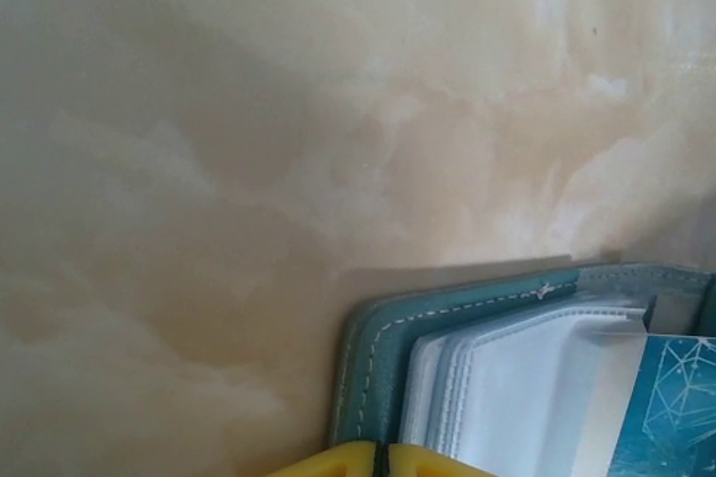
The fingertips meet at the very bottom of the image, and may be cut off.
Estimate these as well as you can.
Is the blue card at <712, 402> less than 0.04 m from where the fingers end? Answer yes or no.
No
